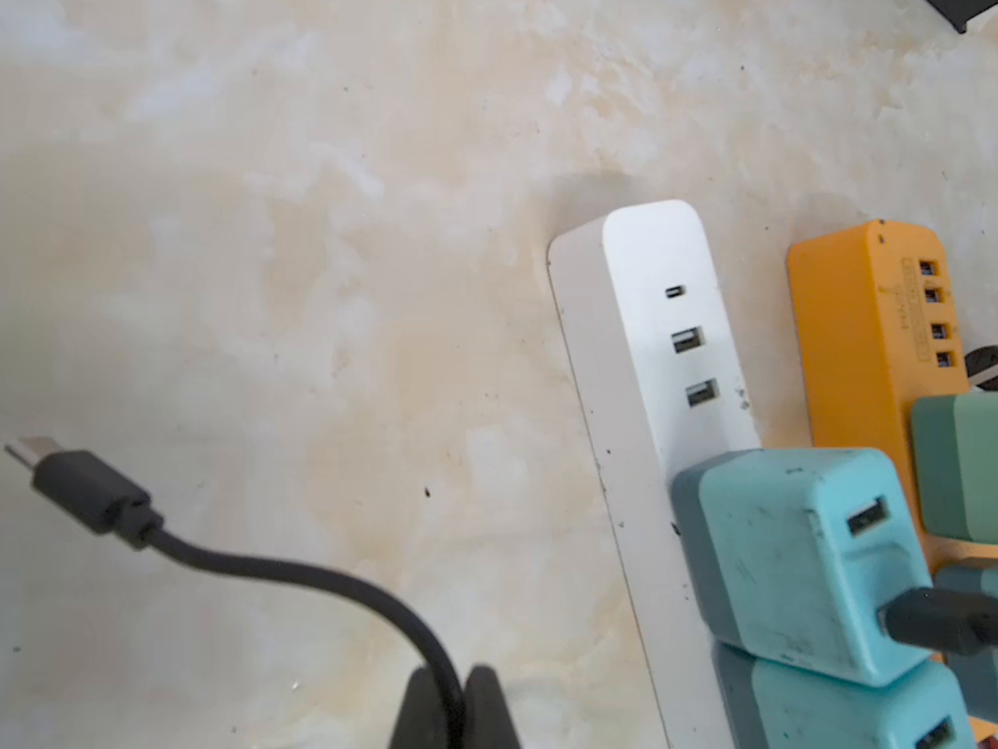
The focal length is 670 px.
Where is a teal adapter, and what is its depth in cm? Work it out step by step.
Pixel: (793, 524)
Opposite edges: (697, 598), (918, 539)
Apparent size = √((918 - 697)² + (598 - 539)²) = 229 px
Physical size ≈ 4.9 cm
Depth = focal length × physical size / apparent size = 670 × 4.9 / 229 = 14.3 cm
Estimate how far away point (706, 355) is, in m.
0.182
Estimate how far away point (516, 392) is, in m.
0.182
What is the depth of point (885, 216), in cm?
29.1
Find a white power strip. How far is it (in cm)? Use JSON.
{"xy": [635, 275], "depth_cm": 17.6}
